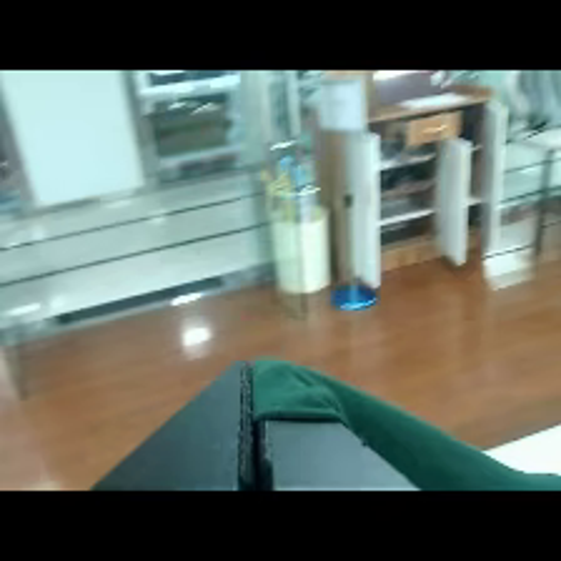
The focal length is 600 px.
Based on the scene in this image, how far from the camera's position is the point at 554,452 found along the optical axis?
1.019 metres

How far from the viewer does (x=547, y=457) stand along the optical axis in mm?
1012
